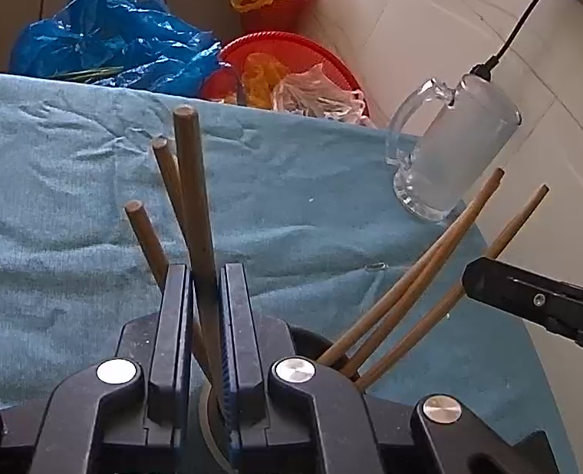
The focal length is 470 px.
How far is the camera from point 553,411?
0.425 m

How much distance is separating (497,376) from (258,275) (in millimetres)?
261

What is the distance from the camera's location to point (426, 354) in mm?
404

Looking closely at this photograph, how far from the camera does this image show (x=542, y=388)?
438mm

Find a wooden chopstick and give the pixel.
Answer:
(193, 198)

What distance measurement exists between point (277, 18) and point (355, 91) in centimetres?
39.1

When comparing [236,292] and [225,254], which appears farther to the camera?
[225,254]

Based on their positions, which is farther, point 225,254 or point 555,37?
point 555,37

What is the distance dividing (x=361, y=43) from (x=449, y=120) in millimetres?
594

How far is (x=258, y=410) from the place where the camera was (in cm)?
7.8

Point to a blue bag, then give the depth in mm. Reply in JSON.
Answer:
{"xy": [119, 41], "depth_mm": 691}

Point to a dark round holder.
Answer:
(206, 467)

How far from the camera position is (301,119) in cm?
53.8

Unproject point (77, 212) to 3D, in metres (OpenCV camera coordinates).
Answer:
(-0.165, -0.015, 0.338)

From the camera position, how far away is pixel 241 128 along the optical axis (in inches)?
18.97

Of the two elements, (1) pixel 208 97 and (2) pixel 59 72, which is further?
(1) pixel 208 97

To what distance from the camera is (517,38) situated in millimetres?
612

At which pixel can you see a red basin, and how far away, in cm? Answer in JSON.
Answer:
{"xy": [288, 60], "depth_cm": 89.3}

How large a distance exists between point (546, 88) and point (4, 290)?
68.0 cm

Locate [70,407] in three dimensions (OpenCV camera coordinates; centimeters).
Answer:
(-3.5, 3.0, 6.9)

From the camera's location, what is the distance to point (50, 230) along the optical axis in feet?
1.043
